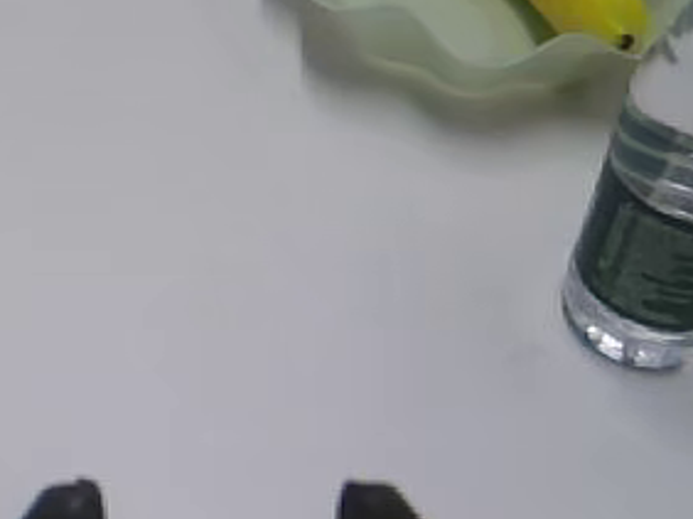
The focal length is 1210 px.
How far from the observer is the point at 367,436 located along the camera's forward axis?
1.412 feet

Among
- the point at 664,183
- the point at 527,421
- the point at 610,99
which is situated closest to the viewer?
the point at 664,183

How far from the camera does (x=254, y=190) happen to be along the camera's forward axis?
0.508 metres

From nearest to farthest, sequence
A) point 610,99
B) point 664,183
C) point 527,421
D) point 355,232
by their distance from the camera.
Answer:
point 664,183 < point 527,421 < point 355,232 < point 610,99

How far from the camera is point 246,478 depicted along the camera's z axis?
0.413 meters

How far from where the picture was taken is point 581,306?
18.16 inches

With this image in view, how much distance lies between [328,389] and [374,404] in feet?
0.057

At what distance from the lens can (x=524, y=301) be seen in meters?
0.480

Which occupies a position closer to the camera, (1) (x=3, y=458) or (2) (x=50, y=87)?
(1) (x=3, y=458)

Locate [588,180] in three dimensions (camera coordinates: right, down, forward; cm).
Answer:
(10.1, -3.3, 52.9)

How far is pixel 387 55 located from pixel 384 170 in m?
0.061

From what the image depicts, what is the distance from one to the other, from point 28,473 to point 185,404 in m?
0.061

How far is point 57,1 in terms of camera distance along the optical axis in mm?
585

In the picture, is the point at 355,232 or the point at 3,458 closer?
the point at 3,458

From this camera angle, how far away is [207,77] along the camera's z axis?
0.556m

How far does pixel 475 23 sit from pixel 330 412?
24.0cm

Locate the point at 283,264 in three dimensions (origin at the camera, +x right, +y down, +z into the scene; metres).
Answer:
(-0.025, 0.002, 0.481)

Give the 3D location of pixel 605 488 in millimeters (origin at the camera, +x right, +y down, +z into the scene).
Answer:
(87, 77, 427)

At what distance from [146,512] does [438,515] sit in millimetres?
98

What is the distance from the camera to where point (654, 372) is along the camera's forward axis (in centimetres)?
46.4

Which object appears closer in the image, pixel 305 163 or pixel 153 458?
pixel 153 458

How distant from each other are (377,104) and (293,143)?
0.154 ft

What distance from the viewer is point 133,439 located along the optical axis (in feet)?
1.373
